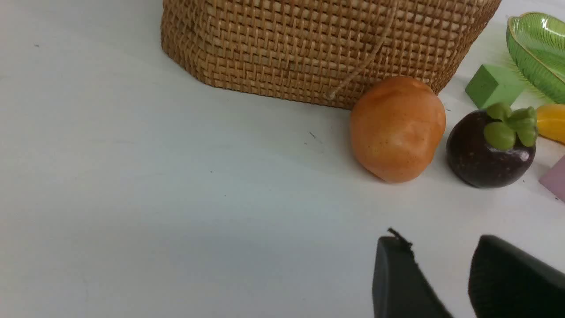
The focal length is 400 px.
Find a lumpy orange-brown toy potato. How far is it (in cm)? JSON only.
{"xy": [397, 128], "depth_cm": 26.5}
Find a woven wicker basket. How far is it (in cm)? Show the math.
Pixel: (308, 43)
Opposite edges: (167, 54), (465, 54)
Size in pixels = 465 - 167 = 298 px
True size ~ 24.0 cm
Distance from the camera = focal length * true size / size in pixels = 400 * 24.0 / 298 = 32.2 cm
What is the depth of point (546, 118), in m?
0.400
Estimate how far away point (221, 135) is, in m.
0.288
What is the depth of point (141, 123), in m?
0.272
